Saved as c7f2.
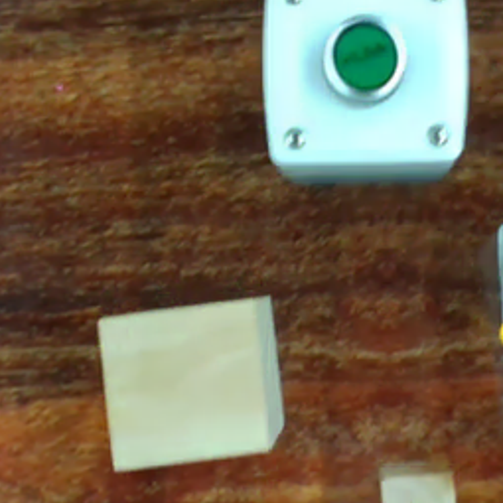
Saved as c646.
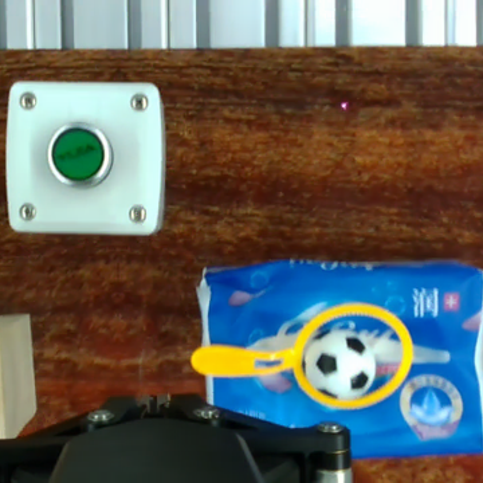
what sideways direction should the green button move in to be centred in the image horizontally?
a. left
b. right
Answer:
b
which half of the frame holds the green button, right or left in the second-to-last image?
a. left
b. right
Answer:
b
